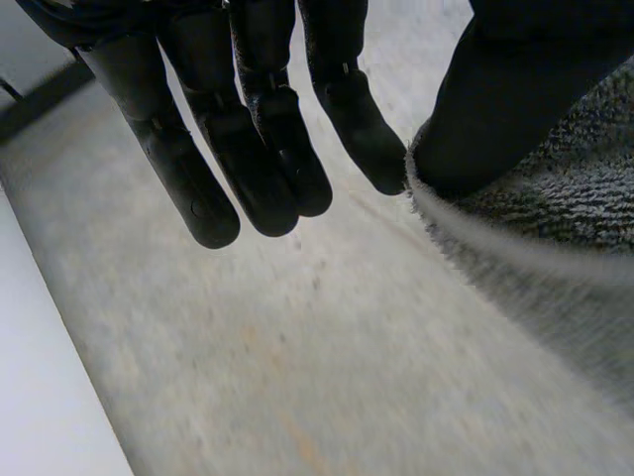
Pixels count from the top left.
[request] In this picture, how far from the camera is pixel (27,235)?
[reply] About 86.8 cm.
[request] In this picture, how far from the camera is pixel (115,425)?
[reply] About 62.3 cm.
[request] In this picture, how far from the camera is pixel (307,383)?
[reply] About 58.6 cm.
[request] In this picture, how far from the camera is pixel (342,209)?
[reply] About 72.2 cm.
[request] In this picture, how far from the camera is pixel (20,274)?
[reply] About 73.3 cm.
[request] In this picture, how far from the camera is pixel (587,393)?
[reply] About 49.6 cm.
